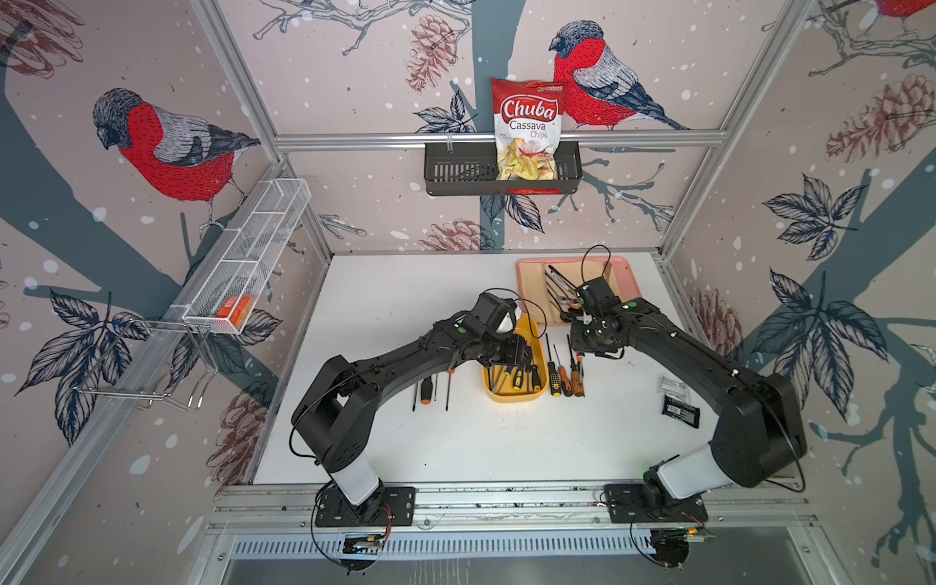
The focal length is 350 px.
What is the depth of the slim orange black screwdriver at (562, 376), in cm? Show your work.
Endpoints: (555, 355), (569, 396)
Real size ≈ 11.7 cm
Apparent size = sqrt((569 - 555)^2 + (396 - 355)^2) = 43 px
Depth = focal length * real size / apparent size = 350 * 11.7 / 43 = 95.2 cm
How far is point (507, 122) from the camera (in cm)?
84.4
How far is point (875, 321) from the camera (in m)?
0.62
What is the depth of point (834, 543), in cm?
70.5
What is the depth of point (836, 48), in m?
0.67
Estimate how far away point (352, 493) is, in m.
0.59
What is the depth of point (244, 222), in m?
0.80
